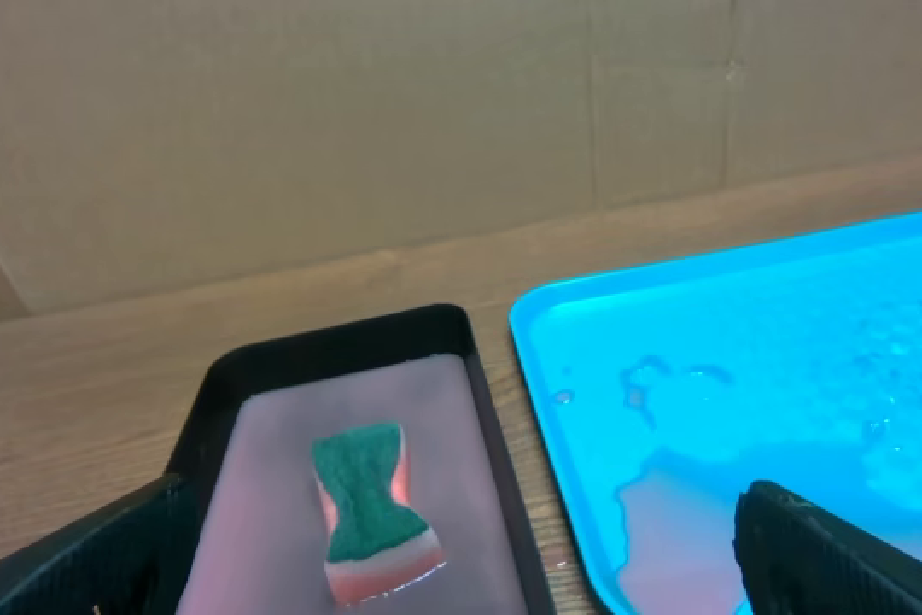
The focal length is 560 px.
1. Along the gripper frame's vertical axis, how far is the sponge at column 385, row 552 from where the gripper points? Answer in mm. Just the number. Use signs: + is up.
-139
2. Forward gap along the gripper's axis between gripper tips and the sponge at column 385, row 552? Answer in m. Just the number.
0.107
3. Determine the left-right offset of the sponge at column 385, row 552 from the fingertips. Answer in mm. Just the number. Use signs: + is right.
-39
